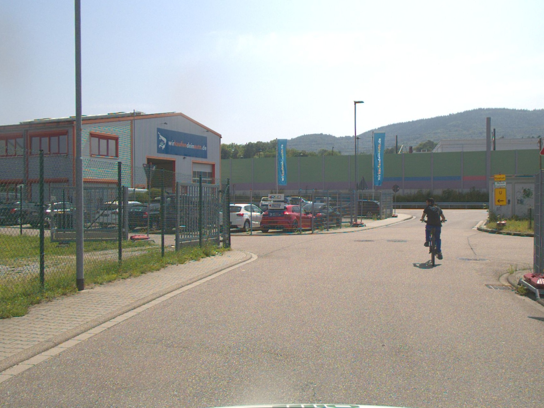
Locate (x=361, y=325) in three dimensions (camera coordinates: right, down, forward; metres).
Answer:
(1.12, 1.44, 6.82)

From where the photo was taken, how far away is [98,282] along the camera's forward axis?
373 inches

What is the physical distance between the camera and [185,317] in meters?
7.09

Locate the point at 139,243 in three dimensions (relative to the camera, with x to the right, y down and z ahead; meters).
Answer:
(-4.81, 1.38, 20.04)

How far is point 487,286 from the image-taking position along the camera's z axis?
32.9 ft

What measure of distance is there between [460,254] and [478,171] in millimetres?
57217

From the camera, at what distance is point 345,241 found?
2035 centimetres

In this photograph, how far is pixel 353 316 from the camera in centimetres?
724

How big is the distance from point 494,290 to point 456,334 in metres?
3.68

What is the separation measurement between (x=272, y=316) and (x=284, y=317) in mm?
157

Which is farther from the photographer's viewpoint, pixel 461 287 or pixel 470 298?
pixel 461 287

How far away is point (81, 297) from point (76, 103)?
2.88 m

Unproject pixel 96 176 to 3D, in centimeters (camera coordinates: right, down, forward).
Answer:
(-1286, -193, 4051)

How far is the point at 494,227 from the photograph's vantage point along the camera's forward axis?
1143 inches

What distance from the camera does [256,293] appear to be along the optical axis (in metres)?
8.95

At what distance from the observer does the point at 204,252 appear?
1443 centimetres

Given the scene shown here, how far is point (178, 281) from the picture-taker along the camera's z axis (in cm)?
988

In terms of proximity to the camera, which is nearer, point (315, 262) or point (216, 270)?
point (216, 270)

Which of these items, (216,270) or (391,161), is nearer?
(216,270)

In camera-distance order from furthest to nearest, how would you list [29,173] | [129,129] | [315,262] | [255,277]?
[129,129]
[29,173]
[315,262]
[255,277]

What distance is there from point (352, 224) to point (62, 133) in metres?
21.2

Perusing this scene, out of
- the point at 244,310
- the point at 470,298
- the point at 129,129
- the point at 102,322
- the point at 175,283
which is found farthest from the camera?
the point at 129,129

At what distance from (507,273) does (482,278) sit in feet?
4.25
